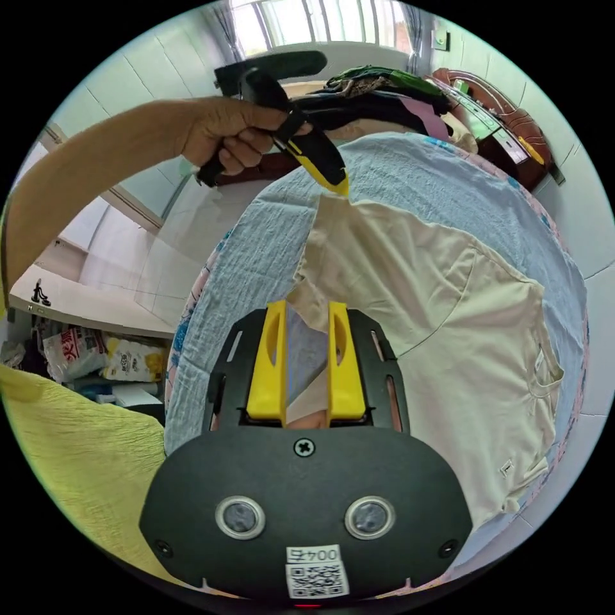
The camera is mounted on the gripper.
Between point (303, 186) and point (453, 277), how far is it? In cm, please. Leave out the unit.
26.8
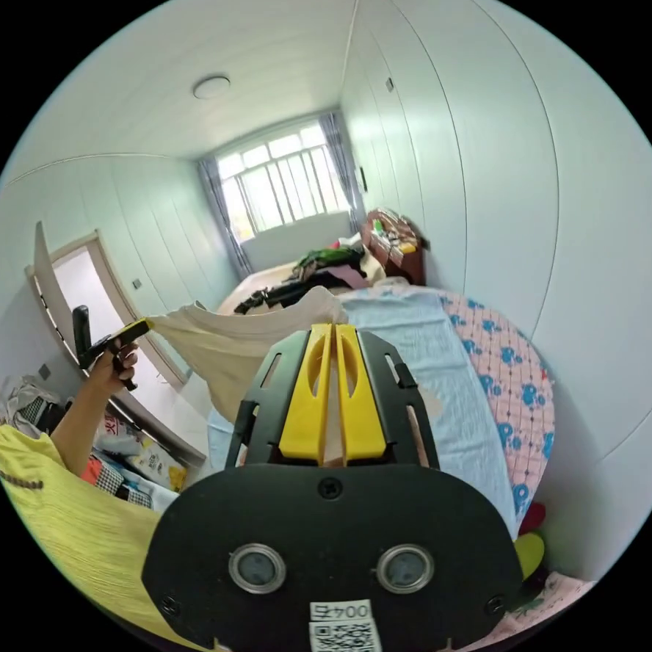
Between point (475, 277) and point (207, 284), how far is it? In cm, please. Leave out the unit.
400.8
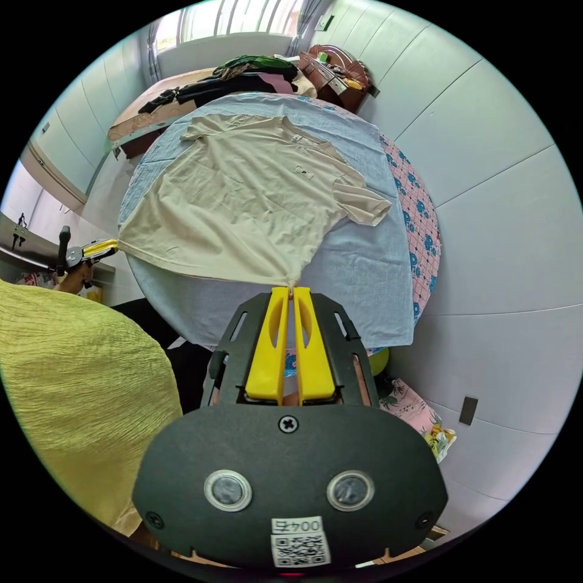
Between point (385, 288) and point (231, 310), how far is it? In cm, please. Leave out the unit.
53.9
